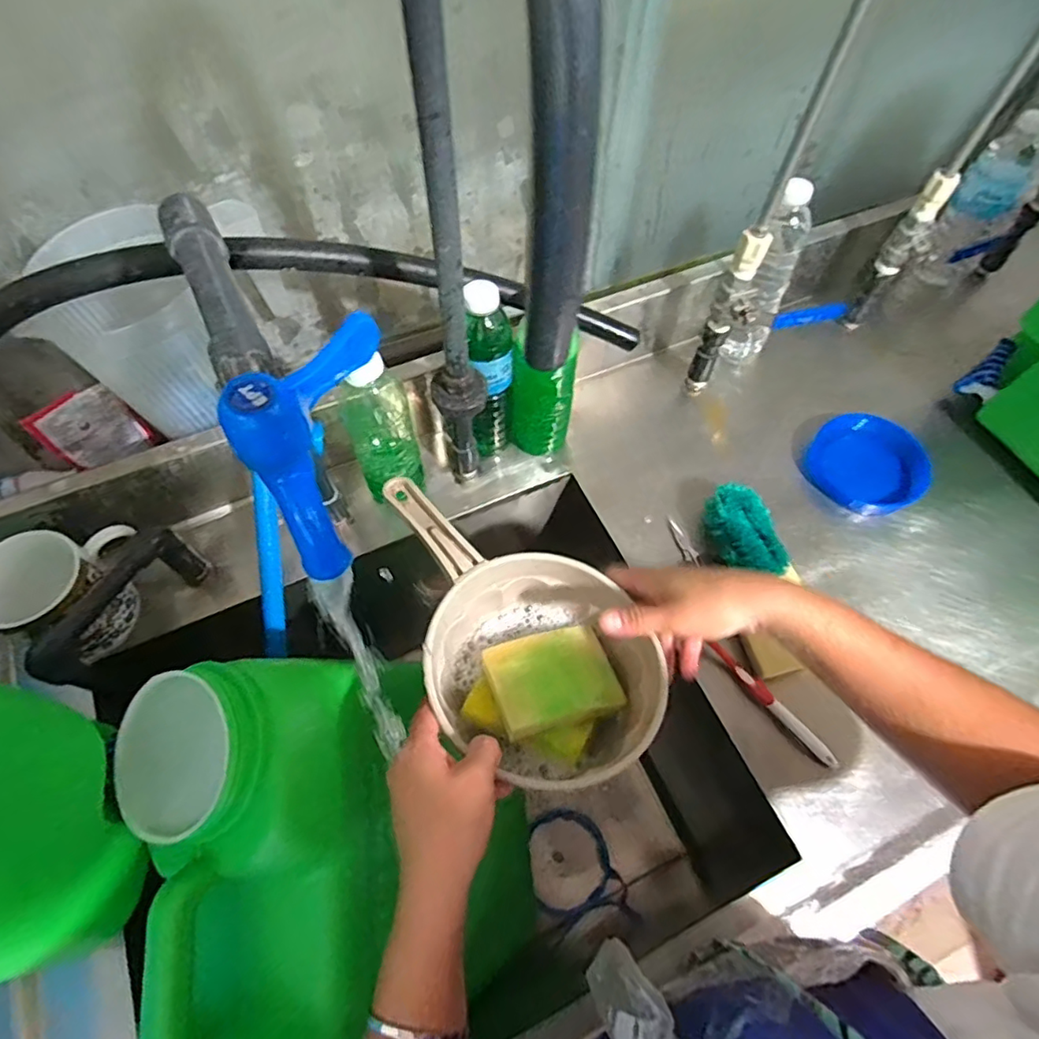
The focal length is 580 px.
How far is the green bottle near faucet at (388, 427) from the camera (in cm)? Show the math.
Endpoints: (375, 353), (422, 489)
Actual size ≈ 13.6 cm
Size in pixels = √((422 - 375)² + (489 - 353)²) = 144 px
Distance = focal length × actual size / size in pixels = 580 × 13.6 / 144 = 54.8 cm
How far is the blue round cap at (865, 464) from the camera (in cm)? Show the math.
Endpoints: (797, 464), (932, 464)
Actual size ≈ 15.3 cm
Size in pixels = 932 - 797 = 135 px
Distance = focal length × actual size / size in pixels = 580 × 15.3 / 135 = 65.7 cm
